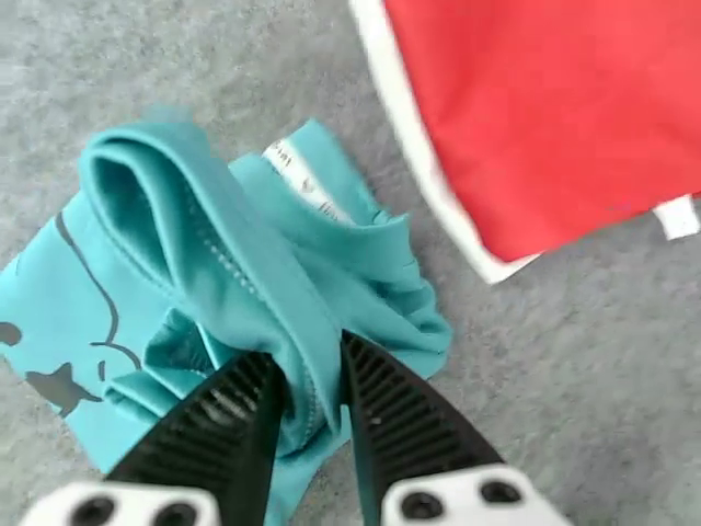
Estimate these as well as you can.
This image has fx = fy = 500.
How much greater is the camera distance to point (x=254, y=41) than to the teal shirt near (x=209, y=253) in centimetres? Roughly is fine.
10
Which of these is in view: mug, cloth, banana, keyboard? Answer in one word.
Cloth
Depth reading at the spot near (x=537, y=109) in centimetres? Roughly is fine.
20
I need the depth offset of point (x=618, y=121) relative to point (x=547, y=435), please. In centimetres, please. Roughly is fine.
-3
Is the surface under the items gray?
Yes, the surface under the items is gray.
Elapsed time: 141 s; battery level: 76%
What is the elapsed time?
141 s
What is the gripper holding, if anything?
A teal piece of fabric
